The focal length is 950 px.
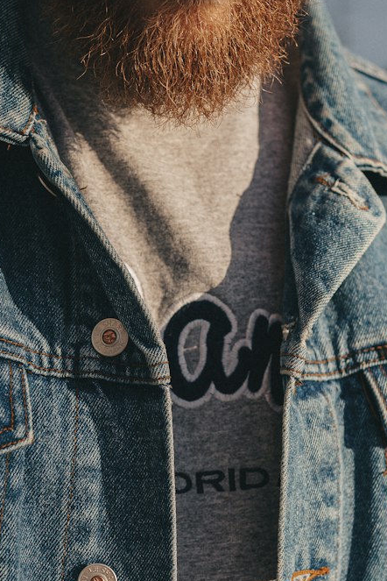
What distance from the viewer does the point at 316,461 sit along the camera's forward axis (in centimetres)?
138

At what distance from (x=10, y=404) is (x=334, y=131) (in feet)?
2.24

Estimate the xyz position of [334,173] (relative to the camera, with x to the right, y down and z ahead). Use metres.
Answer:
(0.22, -0.18, 1.48)

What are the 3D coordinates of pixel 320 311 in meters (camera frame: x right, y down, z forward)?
(0.18, 0.03, 1.38)

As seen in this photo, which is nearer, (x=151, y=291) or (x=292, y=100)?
(x=151, y=291)

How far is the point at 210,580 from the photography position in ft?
4.38

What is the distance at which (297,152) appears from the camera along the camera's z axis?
1526 millimetres

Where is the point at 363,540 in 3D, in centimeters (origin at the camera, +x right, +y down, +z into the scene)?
(26, 38, 143)

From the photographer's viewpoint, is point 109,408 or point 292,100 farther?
point 292,100

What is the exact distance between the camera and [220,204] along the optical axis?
1444 millimetres

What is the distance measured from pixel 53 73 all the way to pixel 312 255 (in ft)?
1.55

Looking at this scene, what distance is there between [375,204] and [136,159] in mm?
389

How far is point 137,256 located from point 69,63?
312mm

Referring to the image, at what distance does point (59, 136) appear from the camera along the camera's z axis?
1.39 metres

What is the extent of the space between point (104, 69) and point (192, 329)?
1.27ft

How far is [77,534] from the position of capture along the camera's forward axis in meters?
1.26

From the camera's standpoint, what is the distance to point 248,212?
1.47 m

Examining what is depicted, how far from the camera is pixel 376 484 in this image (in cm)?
144

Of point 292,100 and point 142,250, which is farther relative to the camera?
point 292,100

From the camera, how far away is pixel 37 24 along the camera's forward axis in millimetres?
1457

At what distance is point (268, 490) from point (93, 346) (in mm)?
336
